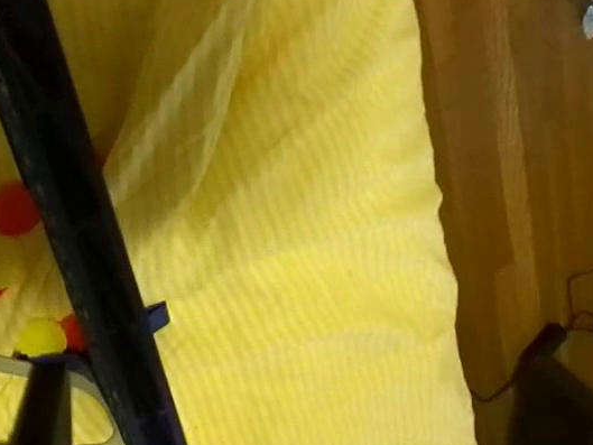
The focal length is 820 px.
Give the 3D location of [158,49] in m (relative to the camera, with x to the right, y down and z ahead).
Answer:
(-0.074, -0.092, 0.440)

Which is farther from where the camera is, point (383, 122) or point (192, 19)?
point (383, 122)

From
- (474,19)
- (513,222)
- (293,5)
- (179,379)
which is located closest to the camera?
(293,5)

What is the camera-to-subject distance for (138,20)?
444 millimetres

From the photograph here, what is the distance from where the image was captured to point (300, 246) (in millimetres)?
540

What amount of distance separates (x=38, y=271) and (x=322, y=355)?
8.34 inches

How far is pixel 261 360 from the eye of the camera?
56.0 centimetres

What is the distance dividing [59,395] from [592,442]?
88 millimetres

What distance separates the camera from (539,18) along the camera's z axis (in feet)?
5.498

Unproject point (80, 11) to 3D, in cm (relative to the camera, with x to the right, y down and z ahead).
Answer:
(-11.4, -11.1, 42.9)

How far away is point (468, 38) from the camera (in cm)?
160.9

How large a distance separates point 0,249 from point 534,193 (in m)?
1.524

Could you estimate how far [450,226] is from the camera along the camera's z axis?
5.769 ft

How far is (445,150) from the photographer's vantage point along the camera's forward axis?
66.01 inches

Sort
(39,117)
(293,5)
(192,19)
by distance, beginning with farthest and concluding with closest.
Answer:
(293,5) → (192,19) → (39,117)

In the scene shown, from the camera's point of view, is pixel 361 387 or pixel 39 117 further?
pixel 361 387

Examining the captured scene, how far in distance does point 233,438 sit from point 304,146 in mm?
215

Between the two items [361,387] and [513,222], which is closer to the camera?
[361,387]

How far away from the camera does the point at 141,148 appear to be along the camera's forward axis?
445mm

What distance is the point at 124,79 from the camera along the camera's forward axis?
1.483 feet

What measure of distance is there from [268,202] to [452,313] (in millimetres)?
216

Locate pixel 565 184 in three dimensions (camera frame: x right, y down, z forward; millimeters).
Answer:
(550, -75, 1873)

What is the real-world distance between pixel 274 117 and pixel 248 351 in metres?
0.159
